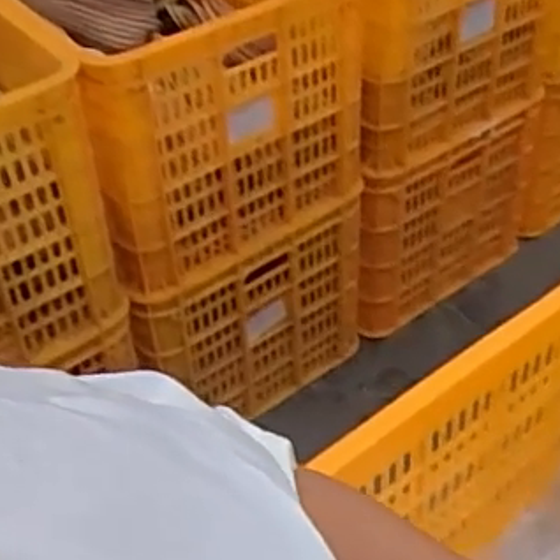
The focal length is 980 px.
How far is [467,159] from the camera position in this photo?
66.00 inches

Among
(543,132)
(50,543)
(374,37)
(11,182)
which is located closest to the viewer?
(50,543)

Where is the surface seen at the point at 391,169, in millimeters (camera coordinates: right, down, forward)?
(179, -176, 1558)

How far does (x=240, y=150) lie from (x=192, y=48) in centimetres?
19.3

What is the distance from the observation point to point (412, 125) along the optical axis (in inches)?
60.50

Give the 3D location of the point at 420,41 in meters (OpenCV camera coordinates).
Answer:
(0.205, -0.351, 1.428)

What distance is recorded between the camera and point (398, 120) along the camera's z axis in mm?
1504

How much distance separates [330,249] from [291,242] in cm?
9.9

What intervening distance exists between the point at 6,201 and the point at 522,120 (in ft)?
3.177

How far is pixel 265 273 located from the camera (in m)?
1.505

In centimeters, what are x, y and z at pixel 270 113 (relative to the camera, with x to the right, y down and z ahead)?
(-1.2, -21.8, 129.8)

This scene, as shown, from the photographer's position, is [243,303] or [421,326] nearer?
[243,303]

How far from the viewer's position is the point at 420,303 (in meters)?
1.849

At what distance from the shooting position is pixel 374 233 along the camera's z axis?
164.6 centimetres

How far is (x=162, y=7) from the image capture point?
154.1 cm

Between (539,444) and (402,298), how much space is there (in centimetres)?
85.9

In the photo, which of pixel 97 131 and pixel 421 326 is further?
pixel 421 326

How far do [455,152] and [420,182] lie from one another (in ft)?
0.273

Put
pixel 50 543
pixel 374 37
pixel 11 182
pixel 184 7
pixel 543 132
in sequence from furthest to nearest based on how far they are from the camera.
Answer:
pixel 543 132
pixel 184 7
pixel 374 37
pixel 11 182
pixel 50 543

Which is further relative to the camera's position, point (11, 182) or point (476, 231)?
point (476, 231)

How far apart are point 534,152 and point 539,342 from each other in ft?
3.561

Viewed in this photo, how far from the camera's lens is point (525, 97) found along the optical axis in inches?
66.84

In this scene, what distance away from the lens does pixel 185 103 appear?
4.112 ft
